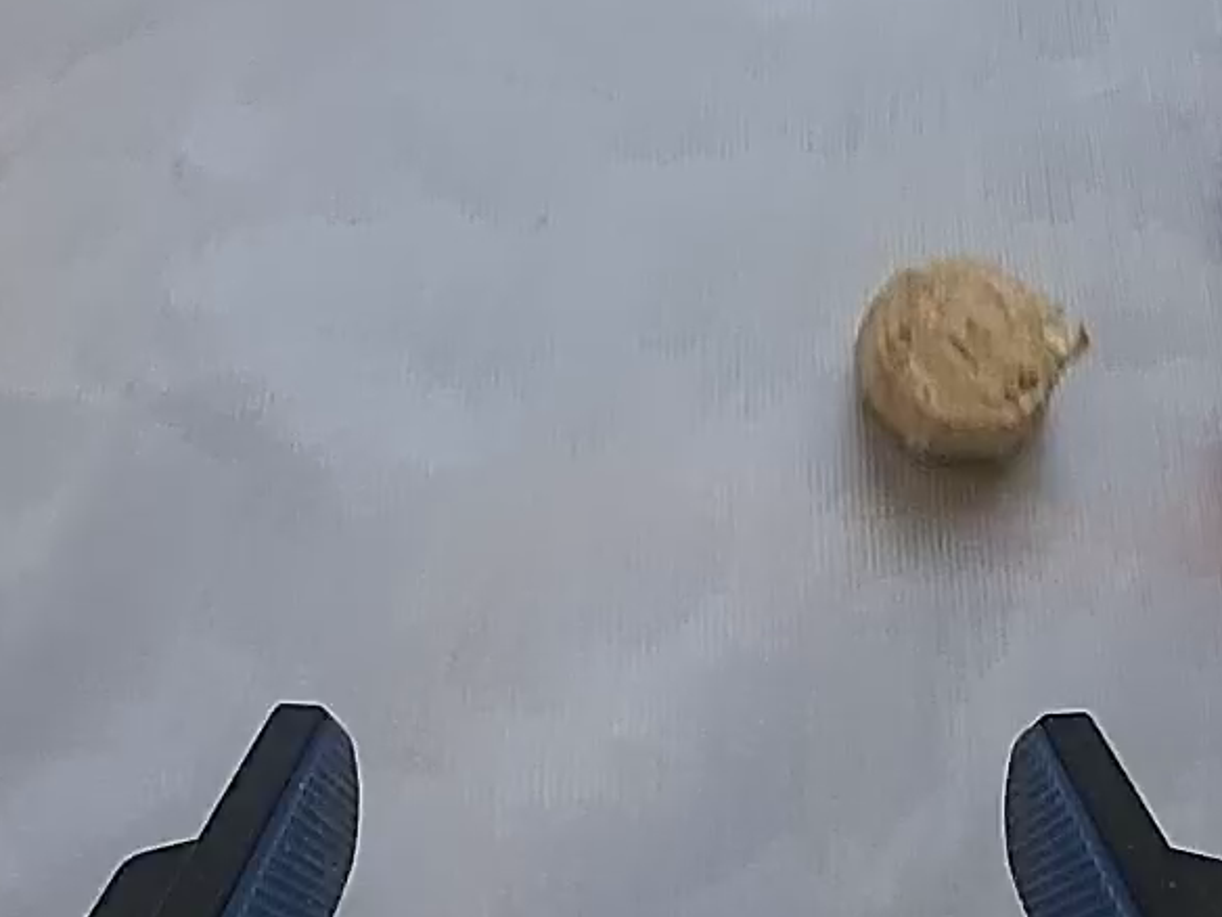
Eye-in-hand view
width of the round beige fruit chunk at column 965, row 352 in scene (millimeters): 25
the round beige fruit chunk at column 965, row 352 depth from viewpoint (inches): 6.2
